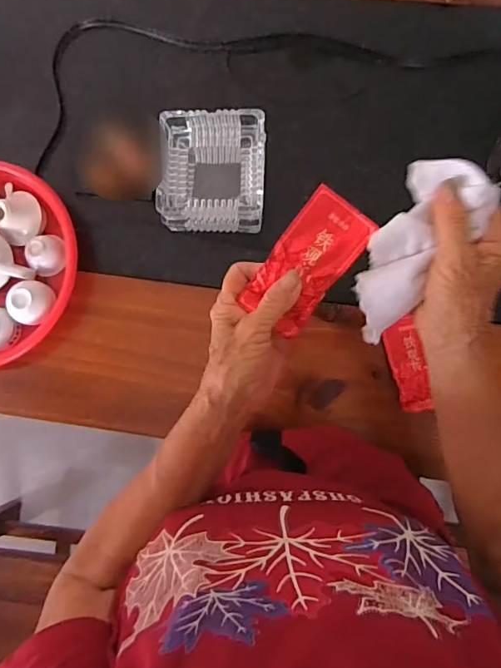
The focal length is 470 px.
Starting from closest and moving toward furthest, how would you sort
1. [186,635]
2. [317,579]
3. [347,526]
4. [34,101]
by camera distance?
[186,635]
[317,579]
[347,526]
[34,101]

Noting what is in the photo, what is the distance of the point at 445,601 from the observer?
10.57 inches

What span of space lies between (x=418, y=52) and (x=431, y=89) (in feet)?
0.17

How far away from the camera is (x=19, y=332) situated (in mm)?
585

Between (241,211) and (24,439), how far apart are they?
1.08 metres

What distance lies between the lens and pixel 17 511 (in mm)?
1270

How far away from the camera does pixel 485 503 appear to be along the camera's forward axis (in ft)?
1.16

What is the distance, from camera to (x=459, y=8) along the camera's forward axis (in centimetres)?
60.7

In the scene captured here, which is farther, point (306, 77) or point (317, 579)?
point (306, 77)

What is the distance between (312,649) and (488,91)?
0.64 m

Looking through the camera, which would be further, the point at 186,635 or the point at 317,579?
the point at 317,579

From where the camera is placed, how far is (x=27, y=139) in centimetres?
62.6

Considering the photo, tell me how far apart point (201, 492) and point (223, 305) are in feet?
0.48

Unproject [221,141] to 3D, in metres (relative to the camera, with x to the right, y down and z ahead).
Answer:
(-0.034, -0.228, 0.562)

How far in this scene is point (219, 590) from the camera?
0.28 m

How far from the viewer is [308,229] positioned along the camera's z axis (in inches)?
14.57

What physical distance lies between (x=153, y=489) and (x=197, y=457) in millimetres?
42

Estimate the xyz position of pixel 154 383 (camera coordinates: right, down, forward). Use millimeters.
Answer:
(-115, 59, 568)

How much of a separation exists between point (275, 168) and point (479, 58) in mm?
294

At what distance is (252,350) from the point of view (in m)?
0.35

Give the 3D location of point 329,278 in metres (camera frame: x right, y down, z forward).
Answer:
(0.063, -0.044, 0.376)

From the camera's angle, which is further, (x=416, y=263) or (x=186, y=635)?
(x=416, y=263)

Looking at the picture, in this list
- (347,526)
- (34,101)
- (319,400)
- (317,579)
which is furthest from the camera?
(34,101)
